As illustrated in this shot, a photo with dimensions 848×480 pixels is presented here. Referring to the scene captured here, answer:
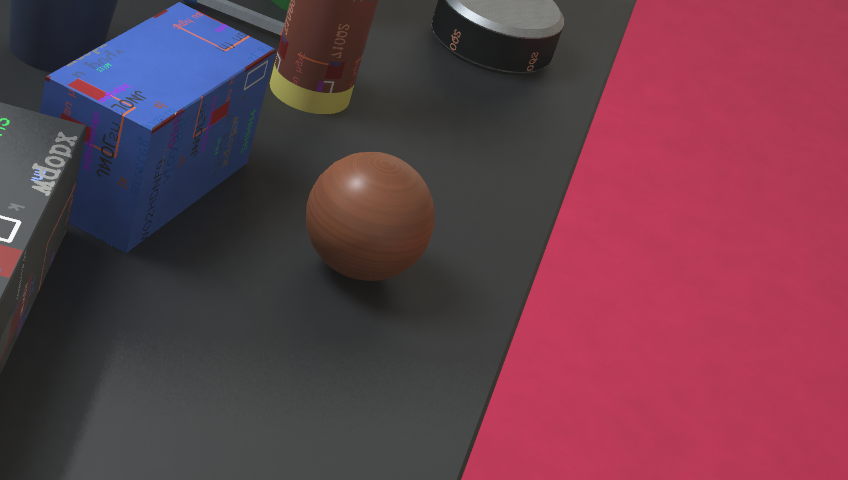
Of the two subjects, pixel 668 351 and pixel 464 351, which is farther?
pixel 668 351

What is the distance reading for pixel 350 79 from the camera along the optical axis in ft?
3.357

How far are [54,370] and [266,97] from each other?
296 mm

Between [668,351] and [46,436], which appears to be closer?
[46,436]

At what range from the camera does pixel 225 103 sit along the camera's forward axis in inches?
35.01

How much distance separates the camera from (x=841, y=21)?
3500 mm

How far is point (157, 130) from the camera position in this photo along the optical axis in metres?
0.826

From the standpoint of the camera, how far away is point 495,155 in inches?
41.00

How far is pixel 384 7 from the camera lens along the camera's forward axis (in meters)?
1.165

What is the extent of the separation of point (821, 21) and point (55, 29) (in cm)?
272.4

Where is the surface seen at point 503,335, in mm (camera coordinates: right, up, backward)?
(41, -50, -891)

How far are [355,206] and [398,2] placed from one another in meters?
0.354

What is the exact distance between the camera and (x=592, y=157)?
275.6 cm

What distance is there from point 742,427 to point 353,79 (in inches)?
53.85

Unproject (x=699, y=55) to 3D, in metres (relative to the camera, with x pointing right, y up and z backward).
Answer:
(0.511, 0.342, -3.182)

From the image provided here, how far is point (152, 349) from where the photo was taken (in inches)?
31.76

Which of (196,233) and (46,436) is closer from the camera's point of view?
(46,436)
